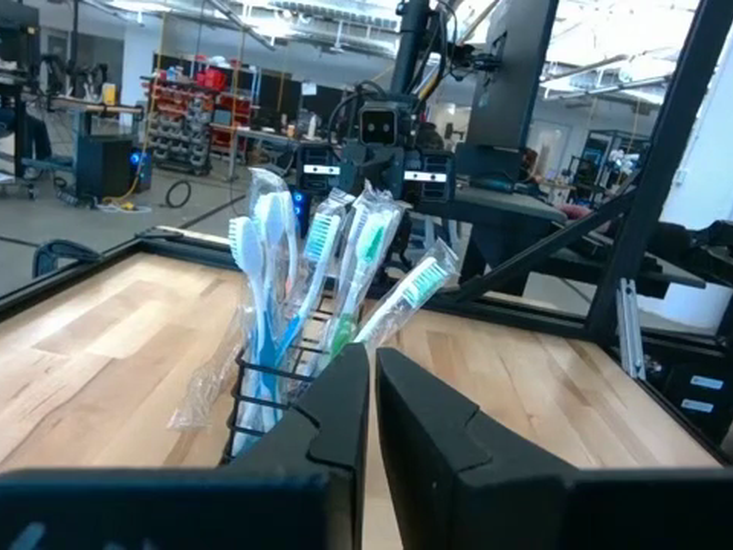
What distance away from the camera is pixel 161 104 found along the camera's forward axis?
3.60 meters

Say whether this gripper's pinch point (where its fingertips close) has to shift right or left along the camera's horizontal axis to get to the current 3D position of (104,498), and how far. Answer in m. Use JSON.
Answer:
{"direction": "left", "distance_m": 0.020}

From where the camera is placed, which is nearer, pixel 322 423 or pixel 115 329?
pixel 322 423

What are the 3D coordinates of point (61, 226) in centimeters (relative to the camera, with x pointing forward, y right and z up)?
(242.0, -157.3, 24.9)

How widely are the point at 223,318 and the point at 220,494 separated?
427 millimetres

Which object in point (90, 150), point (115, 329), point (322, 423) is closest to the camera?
point (322, 423)

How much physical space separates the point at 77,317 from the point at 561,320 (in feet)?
1.73

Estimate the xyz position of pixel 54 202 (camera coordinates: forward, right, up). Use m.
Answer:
(2.702, -1.803, 0.419)

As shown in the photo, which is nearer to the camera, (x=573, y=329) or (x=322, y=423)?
(x=322, y=423)

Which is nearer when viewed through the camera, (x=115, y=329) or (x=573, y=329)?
(x=115, y=329)

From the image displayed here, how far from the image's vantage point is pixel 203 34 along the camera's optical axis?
141.83 inches

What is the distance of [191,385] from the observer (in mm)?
344

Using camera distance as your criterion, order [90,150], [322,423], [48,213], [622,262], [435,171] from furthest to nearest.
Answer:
[90,150] → [48,213] → [622,262] → [435,171] → [322,423]

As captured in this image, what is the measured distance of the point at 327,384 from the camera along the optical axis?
0.278ft

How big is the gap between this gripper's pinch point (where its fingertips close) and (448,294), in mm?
491

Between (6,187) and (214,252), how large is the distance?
301.6 cm

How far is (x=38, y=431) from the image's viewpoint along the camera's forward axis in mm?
275

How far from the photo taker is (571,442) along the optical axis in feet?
1.26

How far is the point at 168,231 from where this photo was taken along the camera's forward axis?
0.60m

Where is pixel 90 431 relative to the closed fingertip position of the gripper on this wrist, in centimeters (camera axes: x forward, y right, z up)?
(17.5, -16.8, -7.5)

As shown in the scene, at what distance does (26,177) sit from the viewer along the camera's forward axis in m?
3.00

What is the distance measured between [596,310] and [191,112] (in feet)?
11.77

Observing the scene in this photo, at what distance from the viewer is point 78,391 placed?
31.3 centimetres

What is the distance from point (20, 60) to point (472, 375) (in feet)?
13.04

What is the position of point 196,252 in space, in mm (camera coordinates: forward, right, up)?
(554, -196, 25)

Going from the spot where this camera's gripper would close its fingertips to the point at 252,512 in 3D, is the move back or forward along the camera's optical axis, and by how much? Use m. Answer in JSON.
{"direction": "back", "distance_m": 0.075}

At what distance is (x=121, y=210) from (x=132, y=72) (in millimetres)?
1498
